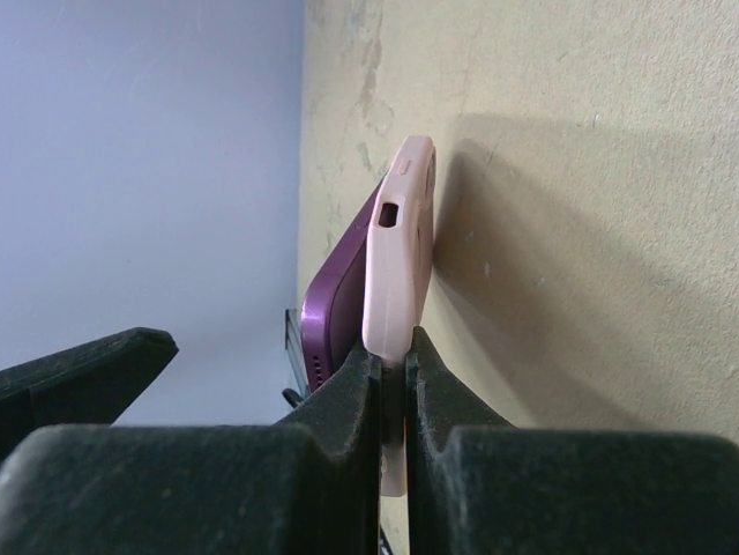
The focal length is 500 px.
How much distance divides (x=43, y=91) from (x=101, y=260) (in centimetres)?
20.2

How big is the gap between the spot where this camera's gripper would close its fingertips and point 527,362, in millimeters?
66

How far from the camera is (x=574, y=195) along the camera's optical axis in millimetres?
159

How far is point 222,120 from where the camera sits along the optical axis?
0.641m

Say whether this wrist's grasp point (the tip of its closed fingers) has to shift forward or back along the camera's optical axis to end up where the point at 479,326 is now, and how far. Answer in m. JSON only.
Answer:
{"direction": "forward", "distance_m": 0.071}

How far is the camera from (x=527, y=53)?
0.181m

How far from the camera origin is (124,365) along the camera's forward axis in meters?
0.146

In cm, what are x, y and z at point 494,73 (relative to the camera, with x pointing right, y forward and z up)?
(5.2, 20.4, 8.4)

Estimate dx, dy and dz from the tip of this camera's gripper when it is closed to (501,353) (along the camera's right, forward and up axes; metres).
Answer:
(0.047, 0.055, -0.014)

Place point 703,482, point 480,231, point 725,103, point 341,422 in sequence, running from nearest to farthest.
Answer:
point 703,482
point 341,422
point 725,103
point 480,231

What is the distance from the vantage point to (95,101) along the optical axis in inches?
23.62

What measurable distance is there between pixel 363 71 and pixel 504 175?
0.719 ft

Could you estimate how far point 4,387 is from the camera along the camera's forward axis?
130 mm

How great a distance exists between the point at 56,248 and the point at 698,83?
0.700 m

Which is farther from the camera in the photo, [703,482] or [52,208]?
[52,208]

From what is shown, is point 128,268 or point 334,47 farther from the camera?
point 128,268

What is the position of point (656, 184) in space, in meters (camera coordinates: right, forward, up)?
(0.076, 0.128, 0.025)

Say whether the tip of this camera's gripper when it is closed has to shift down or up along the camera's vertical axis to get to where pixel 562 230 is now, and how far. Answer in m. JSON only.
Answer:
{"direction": "up", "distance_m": 0.033}

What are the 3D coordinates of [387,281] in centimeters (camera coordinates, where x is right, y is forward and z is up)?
(0.4, 12.1, -0.1)

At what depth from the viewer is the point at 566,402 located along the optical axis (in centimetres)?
16.6

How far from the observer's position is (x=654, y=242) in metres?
0.130

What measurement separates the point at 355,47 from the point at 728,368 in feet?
1.180

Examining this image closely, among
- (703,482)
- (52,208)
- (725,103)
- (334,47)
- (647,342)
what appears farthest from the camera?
(52,208)

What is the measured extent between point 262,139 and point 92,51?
20.4 centimetres

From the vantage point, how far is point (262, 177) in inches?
26.53

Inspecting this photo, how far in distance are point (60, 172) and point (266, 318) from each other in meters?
0.311

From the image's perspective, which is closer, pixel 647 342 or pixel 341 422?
pixel 341 422
